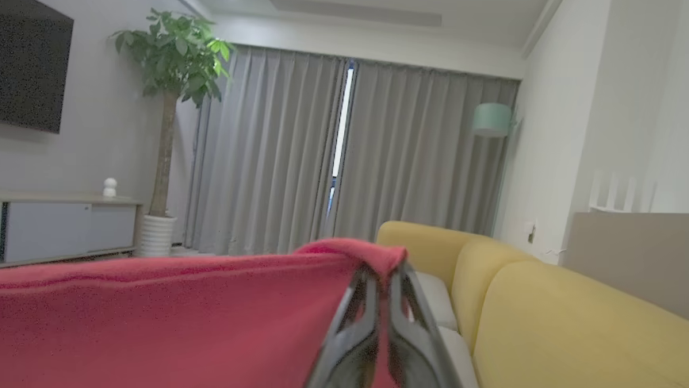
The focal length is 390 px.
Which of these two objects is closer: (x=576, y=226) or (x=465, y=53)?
(x=576, y=226)

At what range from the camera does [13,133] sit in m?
2.386

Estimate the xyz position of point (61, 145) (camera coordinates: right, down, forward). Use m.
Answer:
(-1.808, -0.301, 2.684)

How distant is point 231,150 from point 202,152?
0.969 feet

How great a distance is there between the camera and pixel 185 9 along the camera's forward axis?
368.5cm

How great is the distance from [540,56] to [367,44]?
5.001 ft

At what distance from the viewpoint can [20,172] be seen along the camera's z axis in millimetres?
2438

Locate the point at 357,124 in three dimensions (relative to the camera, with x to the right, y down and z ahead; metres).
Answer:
(0.132, -0.633, 3.735)

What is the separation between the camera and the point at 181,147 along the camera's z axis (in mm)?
3831

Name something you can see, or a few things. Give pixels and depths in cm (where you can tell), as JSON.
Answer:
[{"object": "yellow sofa", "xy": [650, 368], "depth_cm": 41.2}, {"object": "cloth", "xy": [110, 368]}]

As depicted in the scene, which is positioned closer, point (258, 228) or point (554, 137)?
point (554, 137)

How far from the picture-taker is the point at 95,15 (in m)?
2.835

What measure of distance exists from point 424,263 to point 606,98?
1479 mm

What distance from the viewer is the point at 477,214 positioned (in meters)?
3.464

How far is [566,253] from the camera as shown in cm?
150.1

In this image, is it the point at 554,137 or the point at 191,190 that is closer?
the point at 554,137

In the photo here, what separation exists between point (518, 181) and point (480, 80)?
1.217 m

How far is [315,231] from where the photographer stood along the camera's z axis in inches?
147.23
